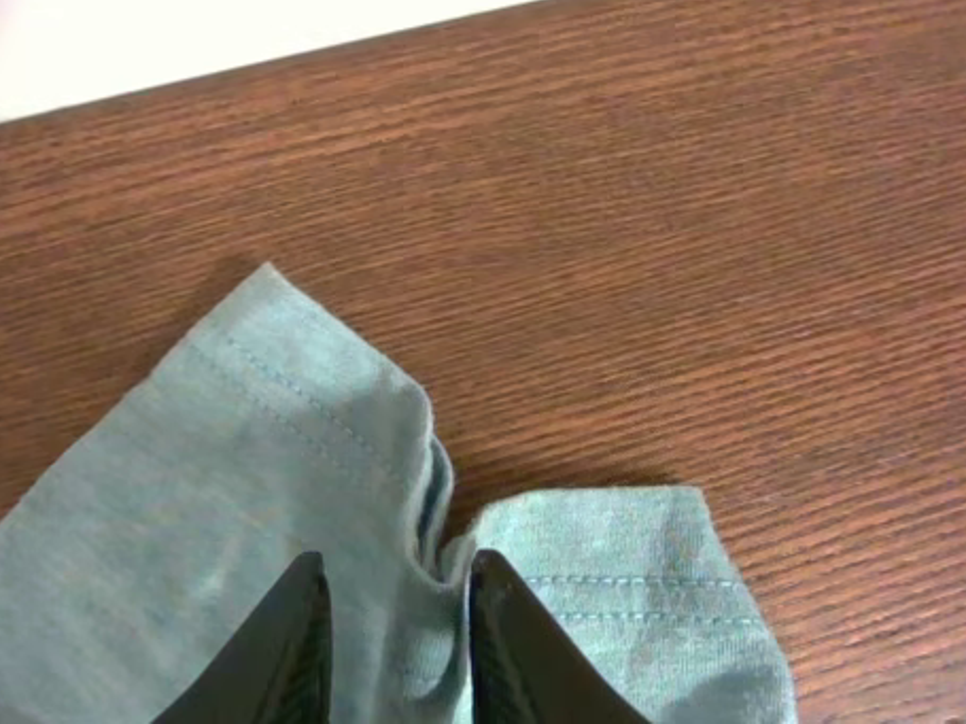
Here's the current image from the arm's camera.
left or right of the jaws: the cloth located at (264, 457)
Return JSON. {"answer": "left"}
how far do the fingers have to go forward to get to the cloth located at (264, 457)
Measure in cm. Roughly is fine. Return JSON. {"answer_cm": 3}
